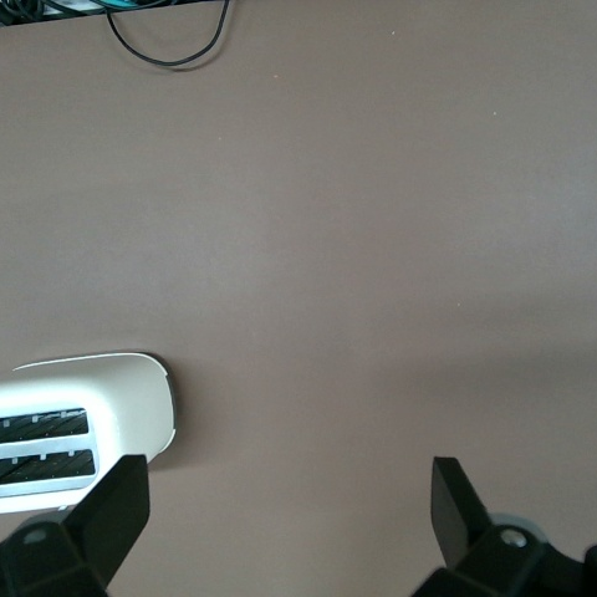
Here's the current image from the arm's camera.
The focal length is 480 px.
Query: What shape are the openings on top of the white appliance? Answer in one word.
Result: Rectangular
Query: Based on this wrist cam shot, is the toaster seen at (44, 430) left of where the TCP is now? Format: JSON
Result: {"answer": true}
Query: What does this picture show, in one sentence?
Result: It shows a robot gripper's view of a plain brownish-grey surface with a white toaster at the left and some dark cables at the top left.
Query: Tool tip moves 60 centimetres along its heading. Still short of the toaster seen at (44, 430) afterwards? Format: JSON
Result: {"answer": false}
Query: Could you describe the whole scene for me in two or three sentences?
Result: A mostly bare, brownish-grey surface fills the view, with a white two-slot toaster partly visible at the left edge. Two black gripper fingers reach in from the bottom corners. At the top left, a black cable loops onto the surface near a cluster of other cables.
